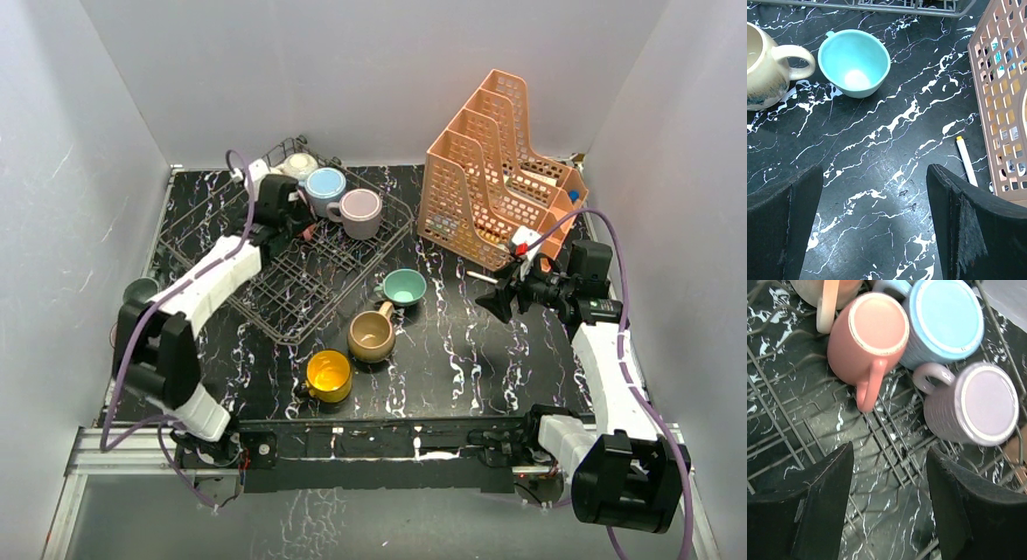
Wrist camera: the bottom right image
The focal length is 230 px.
The remaining forward travel before the fingers are even with the dish rack at pixel 768,379 is 5.0 inches.
The gap between the jaw tips and the blue mug at pixel 943,318 is about 7.1 inches.
